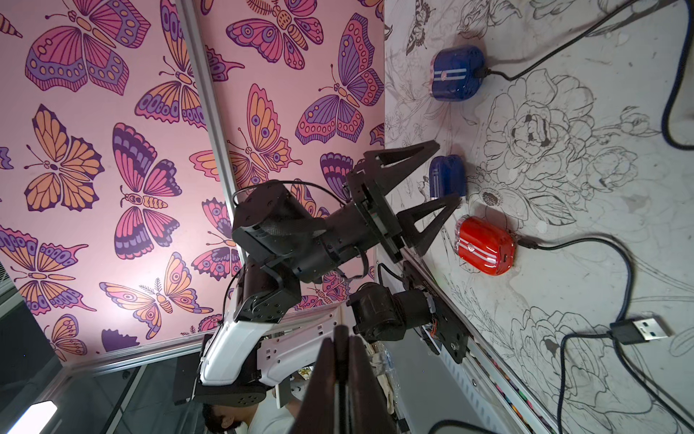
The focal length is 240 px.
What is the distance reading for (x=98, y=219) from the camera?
60.2cm

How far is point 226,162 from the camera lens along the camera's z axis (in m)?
0.583

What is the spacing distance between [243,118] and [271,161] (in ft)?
0.371

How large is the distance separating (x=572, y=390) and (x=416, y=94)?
0.408 m

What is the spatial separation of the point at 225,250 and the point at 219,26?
503 mm

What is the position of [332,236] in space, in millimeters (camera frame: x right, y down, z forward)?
(-9, 24, 273)

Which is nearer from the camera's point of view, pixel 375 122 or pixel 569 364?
pixel 569 364

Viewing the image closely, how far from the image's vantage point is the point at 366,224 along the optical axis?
0.866 feet

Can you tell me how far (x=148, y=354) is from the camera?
73.4 centimetres

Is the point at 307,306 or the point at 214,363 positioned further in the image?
the point at 307,306

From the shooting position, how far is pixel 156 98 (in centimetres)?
53.7

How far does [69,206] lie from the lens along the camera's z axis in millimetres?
579

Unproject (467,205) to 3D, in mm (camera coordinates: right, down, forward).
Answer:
(176, -9, 338)

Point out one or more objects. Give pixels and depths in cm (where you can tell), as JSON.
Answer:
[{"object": "red shaver", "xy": [486, 246], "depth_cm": 27.5}, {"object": "loose USB plug", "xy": [640, 330]}, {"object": "blue shaver", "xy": [456, 73], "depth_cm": 28.0}]

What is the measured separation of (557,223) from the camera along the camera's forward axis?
0.224m

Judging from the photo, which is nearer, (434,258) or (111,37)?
(434,258)

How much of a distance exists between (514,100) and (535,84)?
0.077ft

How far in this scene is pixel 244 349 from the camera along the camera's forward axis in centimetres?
35.2
